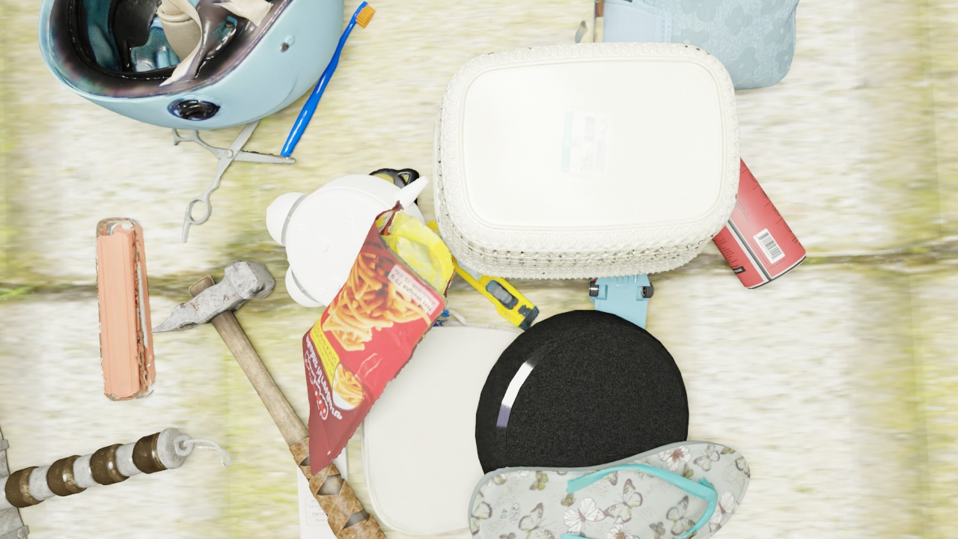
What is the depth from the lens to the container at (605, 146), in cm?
53.4
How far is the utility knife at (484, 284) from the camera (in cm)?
67.7
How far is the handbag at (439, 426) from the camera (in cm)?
64.8
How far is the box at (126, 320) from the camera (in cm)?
68.5
